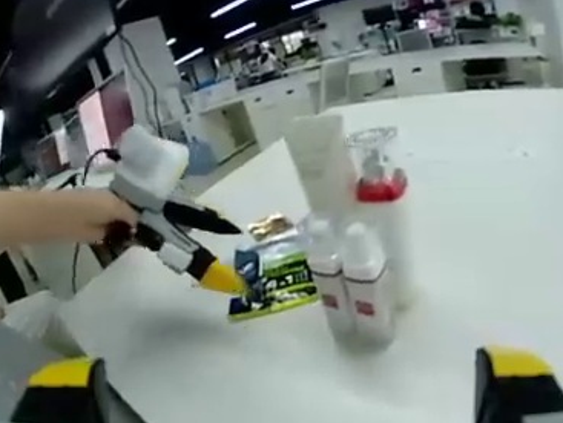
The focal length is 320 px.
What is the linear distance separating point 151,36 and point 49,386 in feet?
17.34

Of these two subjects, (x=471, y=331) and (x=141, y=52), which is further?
(x=141, y=52)

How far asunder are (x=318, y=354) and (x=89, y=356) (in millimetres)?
320

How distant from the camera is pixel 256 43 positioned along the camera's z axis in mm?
4916

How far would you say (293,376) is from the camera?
0.26 metres

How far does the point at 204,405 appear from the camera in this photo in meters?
0.25

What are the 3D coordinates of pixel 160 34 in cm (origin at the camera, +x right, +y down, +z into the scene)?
(-191.1, -277.3, 424.0)

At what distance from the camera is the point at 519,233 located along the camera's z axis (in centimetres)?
29.8

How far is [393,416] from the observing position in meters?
0.19

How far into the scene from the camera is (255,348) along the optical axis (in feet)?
0.98

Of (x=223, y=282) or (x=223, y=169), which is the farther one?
(x=223, y=169)

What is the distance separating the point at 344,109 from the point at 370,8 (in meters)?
4.86

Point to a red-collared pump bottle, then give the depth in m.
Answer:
[379, 232], 0.243 m

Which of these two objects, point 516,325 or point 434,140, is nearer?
point 516,325

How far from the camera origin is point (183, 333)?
13.84 inches

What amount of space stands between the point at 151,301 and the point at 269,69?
511.0 cm

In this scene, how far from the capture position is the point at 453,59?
75.02 inches

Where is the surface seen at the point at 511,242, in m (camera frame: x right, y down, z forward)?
(0.257, 0.035, 0.292)
